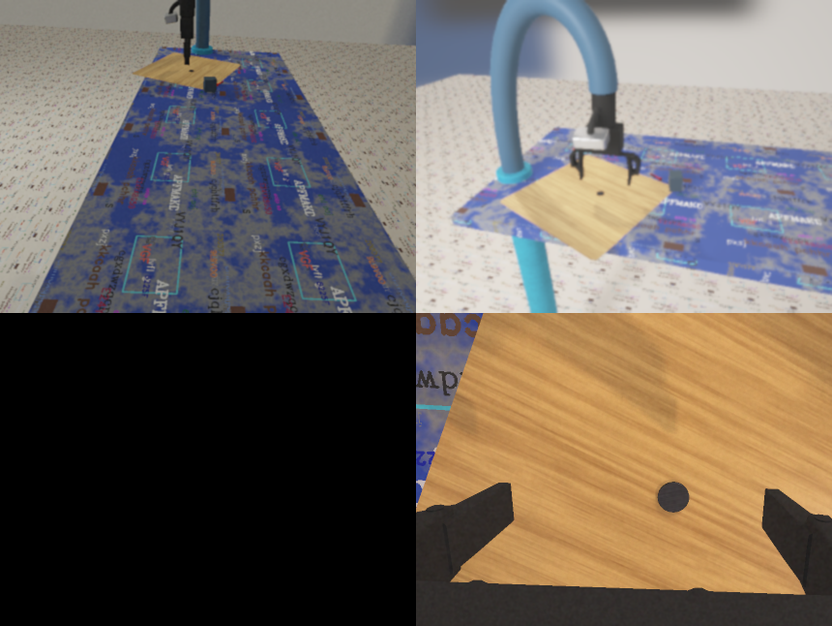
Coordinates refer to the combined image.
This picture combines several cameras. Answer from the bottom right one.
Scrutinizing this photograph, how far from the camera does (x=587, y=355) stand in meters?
0.155

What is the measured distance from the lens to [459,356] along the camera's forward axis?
16.3cm

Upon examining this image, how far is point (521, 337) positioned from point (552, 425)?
0.047 meters

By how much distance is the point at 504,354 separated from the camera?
160mm

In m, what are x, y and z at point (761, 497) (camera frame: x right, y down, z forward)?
(0.080, 0.016, 0.167)

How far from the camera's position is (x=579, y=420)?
16.5cm

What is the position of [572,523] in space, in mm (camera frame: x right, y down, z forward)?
(-30, 32, 184)

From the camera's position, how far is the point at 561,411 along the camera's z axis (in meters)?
0.165

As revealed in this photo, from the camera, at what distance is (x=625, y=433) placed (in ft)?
0.541

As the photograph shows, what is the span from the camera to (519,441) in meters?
0.173

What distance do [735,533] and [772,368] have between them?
0.316 feet

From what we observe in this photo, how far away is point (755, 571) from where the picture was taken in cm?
18.1

